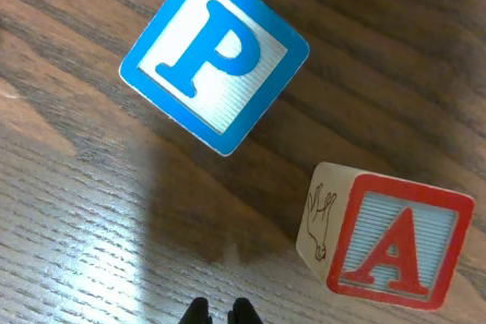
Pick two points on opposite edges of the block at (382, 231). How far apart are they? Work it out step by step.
Physical size ≈ 2.8 cm
Opposite edges: (368, 297), (395, 178)
Size in pixels = √((395 − 368)² + (297 − 178)²) = 122 px
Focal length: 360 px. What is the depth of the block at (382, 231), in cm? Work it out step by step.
Distance = focal length × physical size ÷ size in pixels = 360 × 2.8 ÷ 122 = 8.3 cm
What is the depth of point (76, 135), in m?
0.105
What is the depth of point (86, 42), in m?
0.101
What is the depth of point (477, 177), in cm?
10.9
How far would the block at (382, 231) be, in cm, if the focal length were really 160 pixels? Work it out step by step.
Distance = focal length × physical size ÷ size in pixels = 160 × 2.8 ÷ 122 = 3.7 cm
